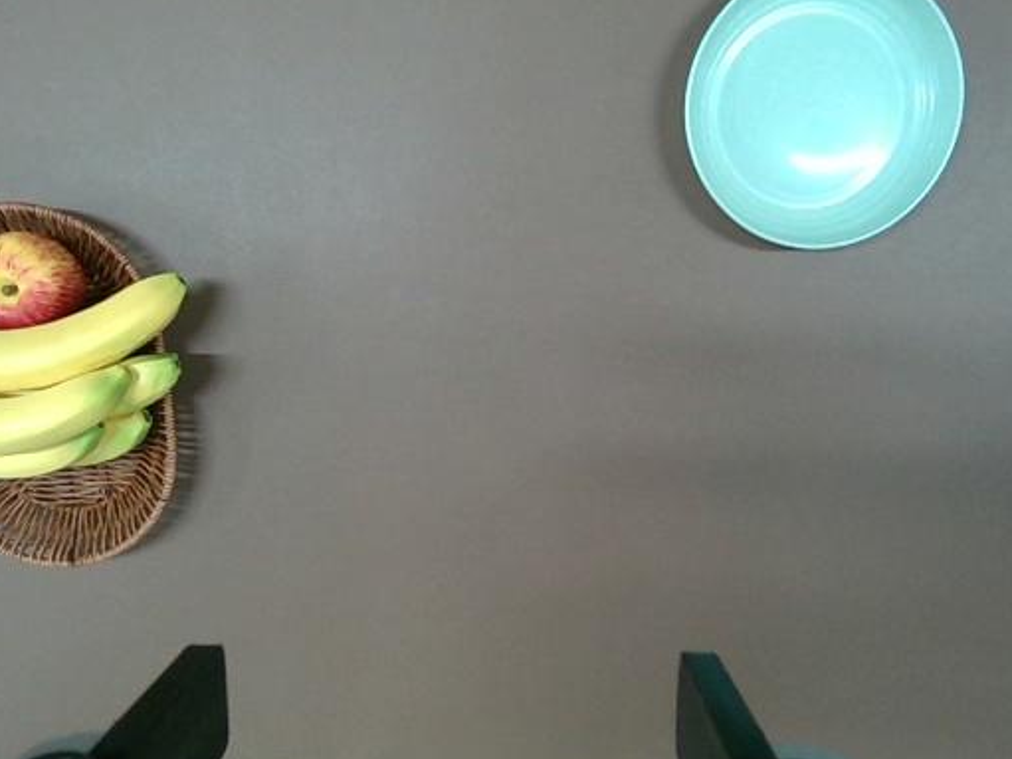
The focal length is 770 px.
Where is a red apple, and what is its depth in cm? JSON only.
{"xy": [22, 278], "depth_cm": 51.9}
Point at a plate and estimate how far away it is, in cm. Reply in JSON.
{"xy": [826, 80], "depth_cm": 55.6}
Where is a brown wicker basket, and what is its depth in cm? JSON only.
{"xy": [70, 516], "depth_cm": 61.2}
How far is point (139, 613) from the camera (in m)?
0.645
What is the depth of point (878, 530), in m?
0.629
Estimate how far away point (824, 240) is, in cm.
56.4
